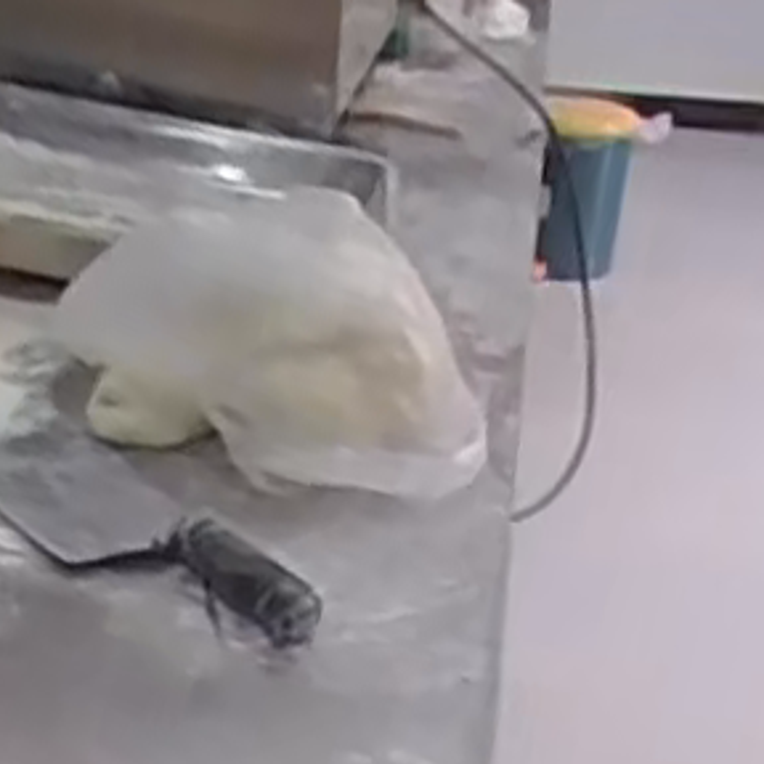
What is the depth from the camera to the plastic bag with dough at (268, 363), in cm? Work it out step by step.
Opposite edges: (139, 223), (479, 472)
True span parallel to the image plane: about 21.6 cm
Apparent span = sqrt((479 - 139)^2 + (472 - 223)^2) = 421 px
Focal length: about 1640 px
Depth = focal length * true span / apparent span = 1640 * 21.6 / 421 = 84.1 cm
